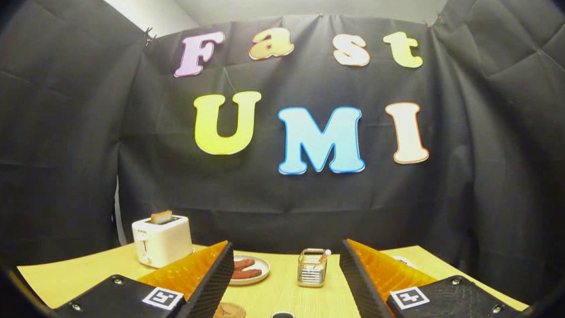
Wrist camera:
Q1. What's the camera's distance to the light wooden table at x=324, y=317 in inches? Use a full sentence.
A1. The picture puts the light wooden table at x=324, y=317 at a depth of 12.9 inches.

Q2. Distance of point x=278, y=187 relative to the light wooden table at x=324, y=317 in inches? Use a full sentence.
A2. The distance of the light wooden table at x=324, y=317 from point x=278, y=187 is about 22.4 inches.

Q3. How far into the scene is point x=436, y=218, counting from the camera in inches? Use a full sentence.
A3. The camera sees point x=436, y=218 at a depth of 26.6 inches.

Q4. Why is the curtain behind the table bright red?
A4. It isn't red; it's black.

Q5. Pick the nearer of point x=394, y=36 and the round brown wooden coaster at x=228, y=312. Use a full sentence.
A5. In this photo, of point x=394, y=36 and the round brown wooden coaster at x=228, y=312, the one closer to the camera is the round brown wooden coaster at x=228, y=312.

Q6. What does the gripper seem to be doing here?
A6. It seems to be getting ready to handle the breakfast-style items on the table.

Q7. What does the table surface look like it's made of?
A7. Light-coloured wood

